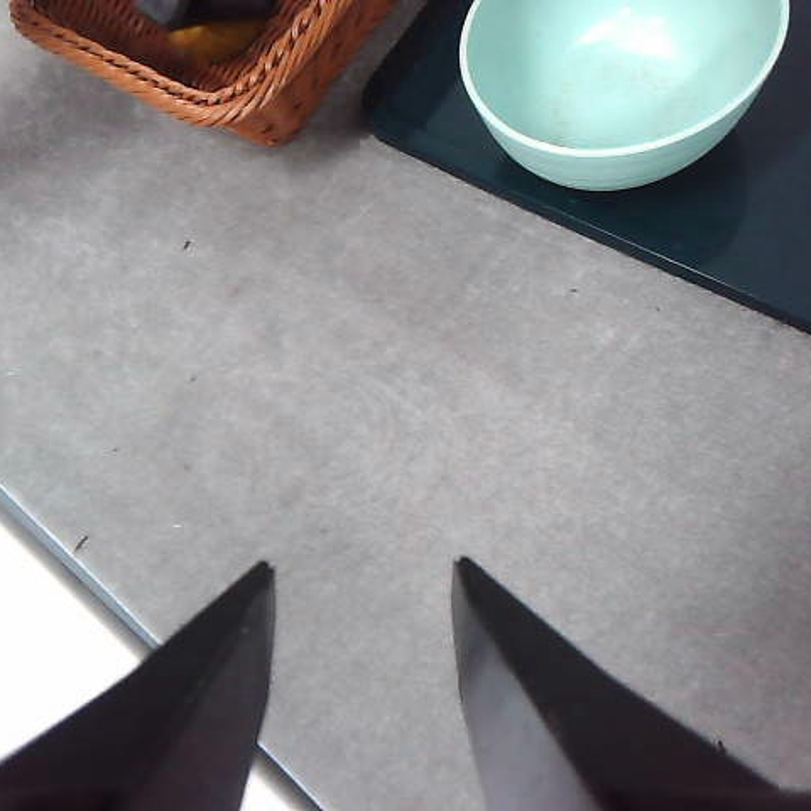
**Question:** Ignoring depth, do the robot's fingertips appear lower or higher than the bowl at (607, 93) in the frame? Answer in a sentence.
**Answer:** In the frame, the robot's fingertips appear lower than the bowl at (607, 93).

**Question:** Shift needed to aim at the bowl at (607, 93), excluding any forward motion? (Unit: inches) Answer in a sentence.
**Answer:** That's 4.4 inches right and 3.0 inches up.

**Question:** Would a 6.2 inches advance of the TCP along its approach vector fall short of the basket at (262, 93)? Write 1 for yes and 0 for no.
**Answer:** 1

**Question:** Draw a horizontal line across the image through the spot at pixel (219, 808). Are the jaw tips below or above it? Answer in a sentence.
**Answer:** In the image, the jaw tips are above the spot at pixel (219, 808).

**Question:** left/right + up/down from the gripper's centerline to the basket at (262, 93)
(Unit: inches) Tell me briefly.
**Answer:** 1.7 inches left and 3.0 inches up, then it's aligned.

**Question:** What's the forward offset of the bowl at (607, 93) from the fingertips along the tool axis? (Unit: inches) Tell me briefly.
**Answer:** 10.7 inches ahead.

